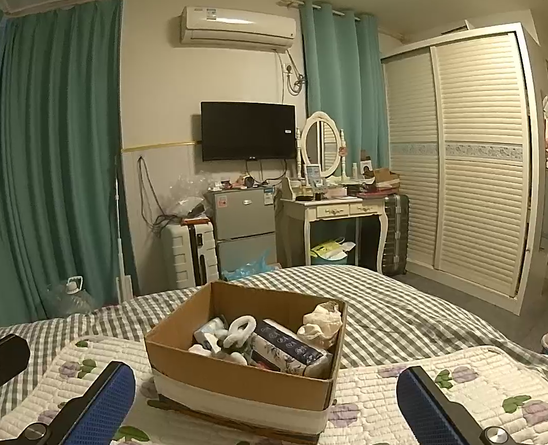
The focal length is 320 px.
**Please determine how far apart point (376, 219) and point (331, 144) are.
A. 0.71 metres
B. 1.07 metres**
A. 0.71 metres

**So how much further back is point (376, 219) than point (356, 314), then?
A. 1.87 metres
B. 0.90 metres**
A. 1.87 metres

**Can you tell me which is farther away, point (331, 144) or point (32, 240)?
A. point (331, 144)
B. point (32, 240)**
A. point (331, 144)

